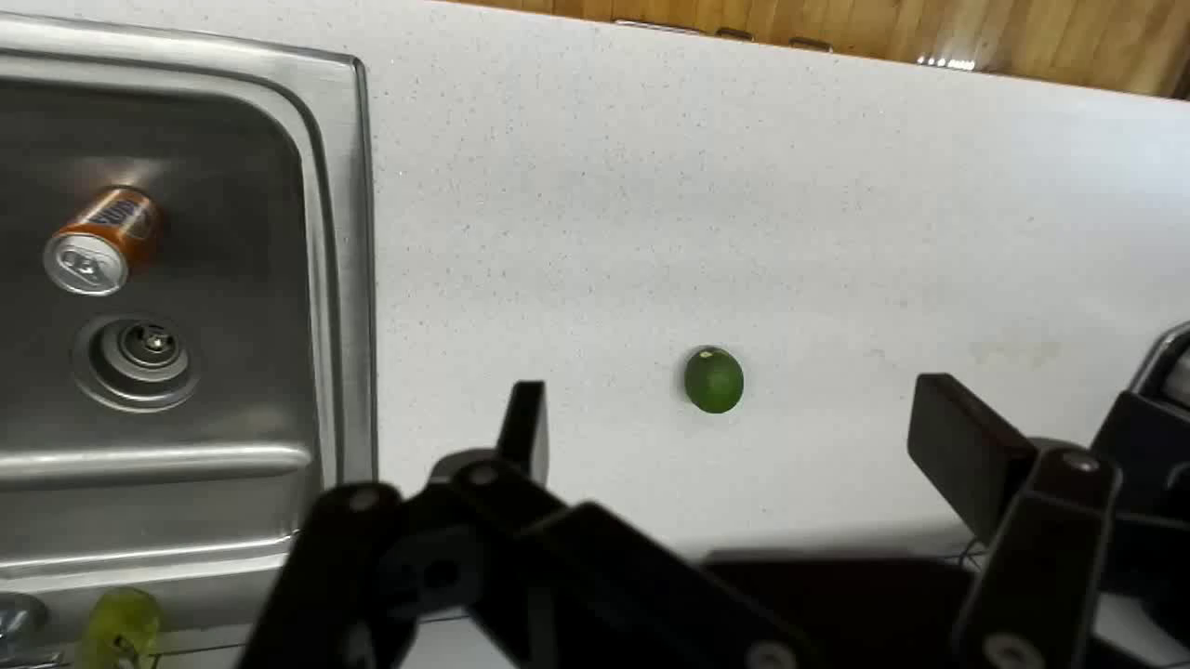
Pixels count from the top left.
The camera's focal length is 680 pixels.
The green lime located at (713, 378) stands 1.9 in high.
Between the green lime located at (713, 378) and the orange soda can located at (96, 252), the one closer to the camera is the orange soda can.
